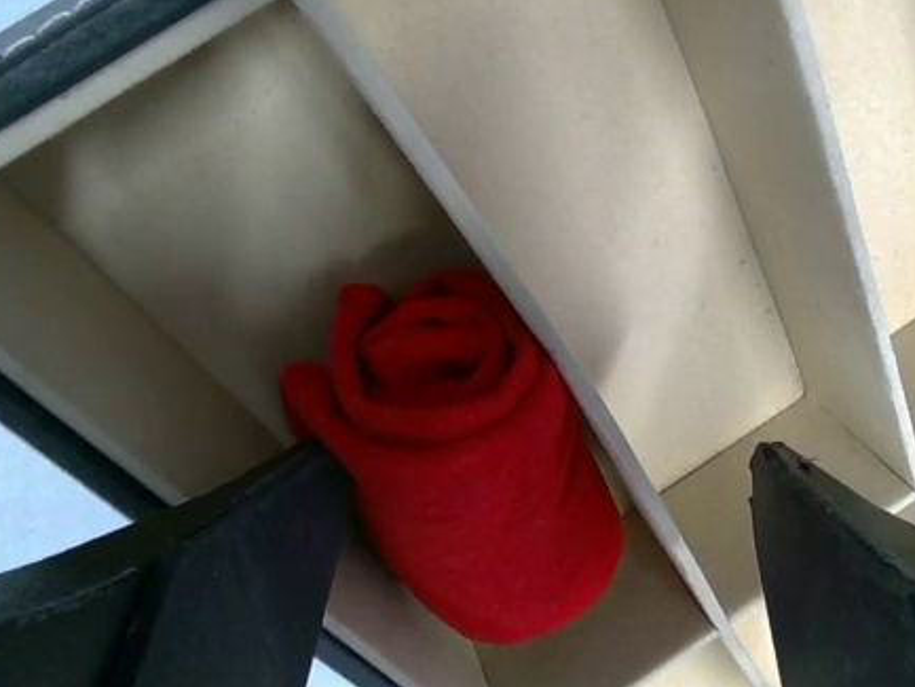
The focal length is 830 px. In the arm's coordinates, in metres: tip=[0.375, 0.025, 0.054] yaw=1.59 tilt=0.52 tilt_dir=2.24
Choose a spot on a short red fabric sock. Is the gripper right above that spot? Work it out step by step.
Short red fabric sock: at (440, 402)
Spot straight below the gripper: (547, 454)
Offset right in the image ~ -0.019 m
Offset up in the image ~ 0.016 m
Image right, in the arm's axes = (cos(yaw), sin(yaw)) = (cos(1.59), sin(1.59)) = (-0.019, 1.000)
Image up, in the arm's axes = (-sin(yaw), cos(yaw)) = (-1.000, -0.019)
Move = offset right * image right + offset up * image up = -0.019 * (-0.019, 1.000) + 0.016 * (-1.000, -0.019) = (-0.016, -0.019) m
Target = tip + move = (0.375, 0.025) + (-0.016, -0.019) = (0.359, 0.006) m
Distance to move = sqrt((-0.016)**2 + (-0.019)**2) = 0.025 m
Lined up (within 0.02 m)? 0.025 >= 0.02, so no
